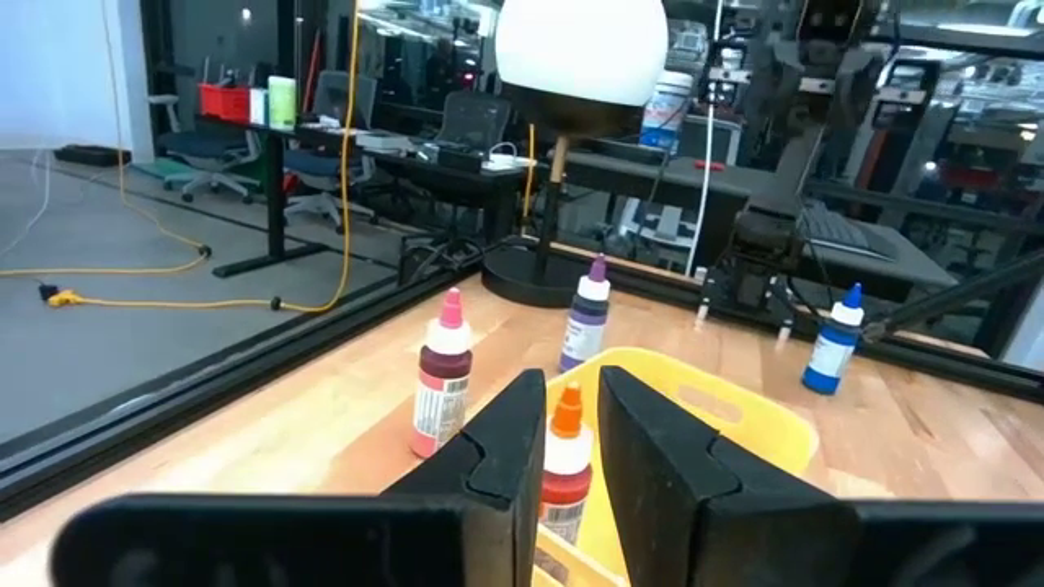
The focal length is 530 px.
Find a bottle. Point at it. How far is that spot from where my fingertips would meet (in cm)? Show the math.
Where the fingertips would meet: pixel (575, 392), depth ≈ 11.0 cm
Bottle: pixel (441, 400), depth ≈ 34.8 cm
Ahead = object depth - fingertip depth = 34.8 - 11.0 = 23.8 cm
Right of the fingertips ≈ -6.6 cm
Down from the fingertips ≈ 4.7 cm
Total distance = √(ahead² + right² + down²) = √(23.8² + (-6.6)² + 4.7²) = 25.1 cm
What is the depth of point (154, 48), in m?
4.276
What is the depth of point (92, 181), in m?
3.897
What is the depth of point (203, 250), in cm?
299.0
